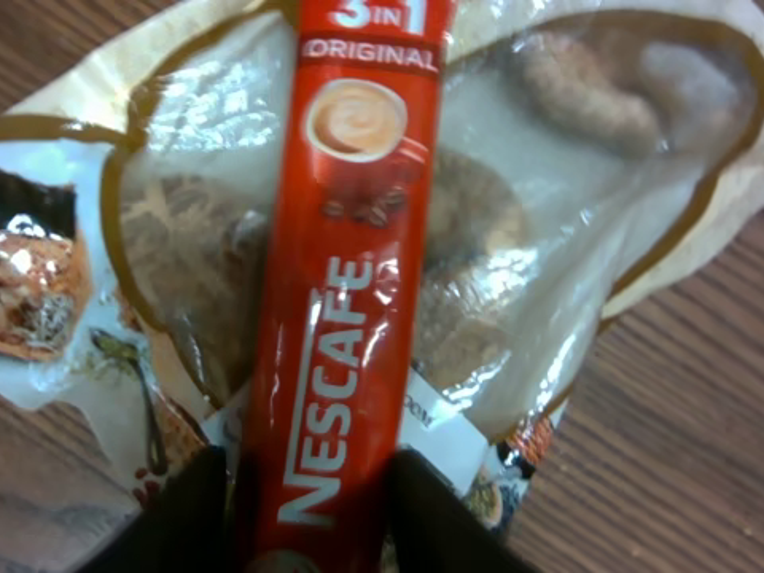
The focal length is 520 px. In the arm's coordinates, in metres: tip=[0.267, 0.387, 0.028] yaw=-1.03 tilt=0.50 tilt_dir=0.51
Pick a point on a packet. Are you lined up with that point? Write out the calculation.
Packet: at (634, 109)
Spot straight below the gripper: (313, 473)
Gap right in the picture ≈ 0.069 m
Gap up in the picture ≈ 0.074 m
Picture right, in the arm's axes = (cos(yaw), sin(yaw)) = (cos(-1.03), sin(-1.03)) = (0.515, -0.857)
Picture up, in the arm's axes = (-sin(yaw), cos(yaw)) = (0.857, 0.515)
Move = gap right · picture right + gap up · picture up = 0.069 · (0.515, -0.857) + 0.074 · (0.857, 0.515) = (0.099, -0.021) m
Goal = tip + move = (0.267, 0.387) + (0.099, -0.021) = (0.366, 0.366) m
Length of the move = √(0.099² + (-0.021)²) = 0.101 m
Lined up (within 0.02 m)? 0.101 ≥ 0.02, so no
